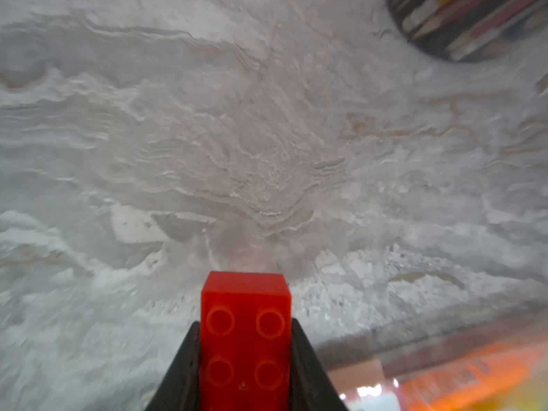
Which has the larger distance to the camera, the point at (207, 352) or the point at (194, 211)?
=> point at (194, 211)
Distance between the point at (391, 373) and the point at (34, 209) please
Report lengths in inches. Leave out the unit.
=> 8.6
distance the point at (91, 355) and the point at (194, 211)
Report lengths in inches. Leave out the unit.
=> 3.9
